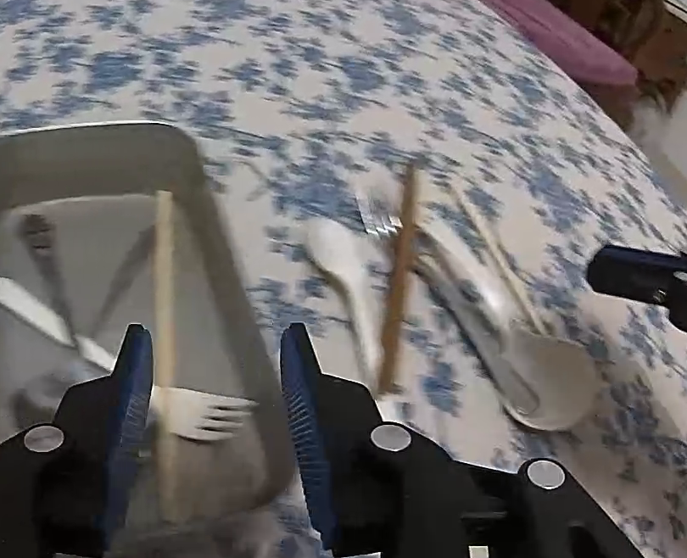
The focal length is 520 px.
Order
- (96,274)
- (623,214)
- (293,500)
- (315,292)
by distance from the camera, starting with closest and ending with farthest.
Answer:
(293,500), (96,274), (315,292), (623,214)

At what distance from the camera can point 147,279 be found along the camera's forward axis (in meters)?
0.26

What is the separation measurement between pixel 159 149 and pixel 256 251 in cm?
8.1

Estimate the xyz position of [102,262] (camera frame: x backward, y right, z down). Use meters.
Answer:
(-0.256, -0.127, -0.007)

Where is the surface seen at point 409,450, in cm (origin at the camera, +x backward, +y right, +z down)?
(-8.3, 1.2, 2.8)

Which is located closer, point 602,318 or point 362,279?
point 362,279

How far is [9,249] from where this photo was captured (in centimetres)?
24.0

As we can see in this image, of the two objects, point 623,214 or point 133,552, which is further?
point 623,214

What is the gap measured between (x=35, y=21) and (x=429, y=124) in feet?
1.27

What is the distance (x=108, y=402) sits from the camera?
0.289 ft

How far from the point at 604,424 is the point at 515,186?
0.699 ft

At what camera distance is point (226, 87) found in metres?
0.39

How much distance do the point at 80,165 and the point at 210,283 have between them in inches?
3.98

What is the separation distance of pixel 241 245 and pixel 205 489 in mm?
143

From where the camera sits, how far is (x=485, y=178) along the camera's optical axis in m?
0.42

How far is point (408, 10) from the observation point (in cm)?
62.6

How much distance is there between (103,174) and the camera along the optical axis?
0.890ft

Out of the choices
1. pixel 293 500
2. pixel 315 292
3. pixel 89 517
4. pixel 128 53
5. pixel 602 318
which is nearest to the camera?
pixel 89 517

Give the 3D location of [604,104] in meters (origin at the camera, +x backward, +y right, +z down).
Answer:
(-1.176, 0.697, -0.408)

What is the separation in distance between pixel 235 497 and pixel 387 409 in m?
0.09

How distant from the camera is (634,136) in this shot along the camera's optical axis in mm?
1644

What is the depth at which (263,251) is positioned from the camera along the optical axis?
300 millimetres

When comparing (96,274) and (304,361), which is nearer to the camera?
(304,361)
